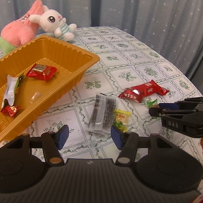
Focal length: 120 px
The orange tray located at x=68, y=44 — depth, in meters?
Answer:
0.254 m
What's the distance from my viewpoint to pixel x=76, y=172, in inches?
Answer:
2.0 in
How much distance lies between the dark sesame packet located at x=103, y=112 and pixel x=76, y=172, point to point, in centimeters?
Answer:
15.6 cm
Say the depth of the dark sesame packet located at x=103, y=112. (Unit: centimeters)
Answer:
20.5 cm
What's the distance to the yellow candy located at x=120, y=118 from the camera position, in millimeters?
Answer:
213 mm
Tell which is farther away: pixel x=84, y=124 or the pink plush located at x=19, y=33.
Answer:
the pink plush located at x=19, y=33
